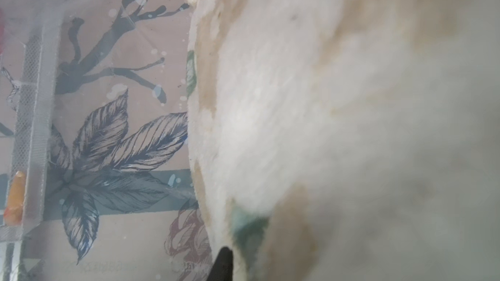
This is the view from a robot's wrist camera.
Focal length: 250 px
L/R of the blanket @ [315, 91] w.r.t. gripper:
Right
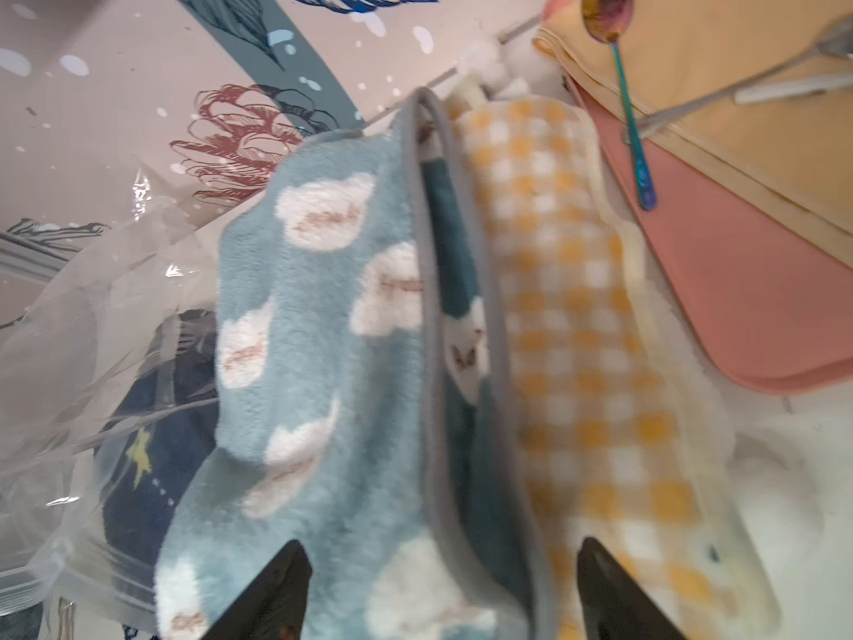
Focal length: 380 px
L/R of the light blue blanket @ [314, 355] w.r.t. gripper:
Left
